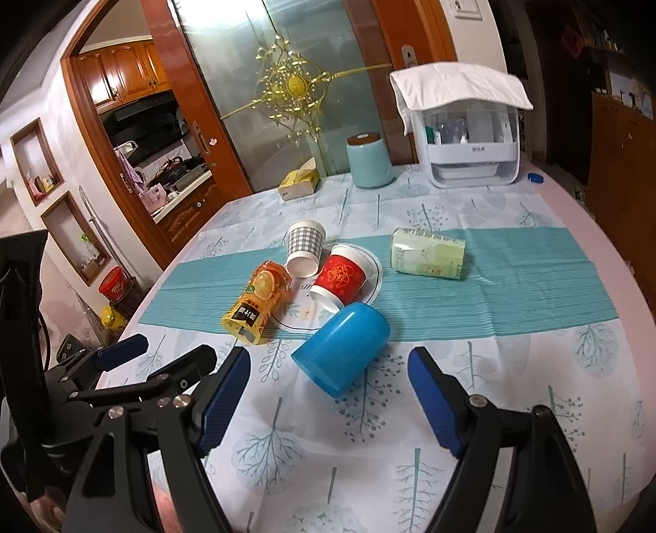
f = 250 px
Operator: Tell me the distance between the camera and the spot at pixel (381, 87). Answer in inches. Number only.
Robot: 22.6
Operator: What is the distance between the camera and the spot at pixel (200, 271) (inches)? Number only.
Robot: 22.5
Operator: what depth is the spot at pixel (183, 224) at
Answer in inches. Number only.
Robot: 57.5
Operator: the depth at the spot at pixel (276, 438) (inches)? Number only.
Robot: 9.6
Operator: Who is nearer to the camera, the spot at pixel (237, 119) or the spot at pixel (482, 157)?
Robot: spot at pixel (482, 157)
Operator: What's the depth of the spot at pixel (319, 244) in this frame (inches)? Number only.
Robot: 16.9
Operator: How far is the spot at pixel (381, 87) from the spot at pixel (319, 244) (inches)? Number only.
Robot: 22.2
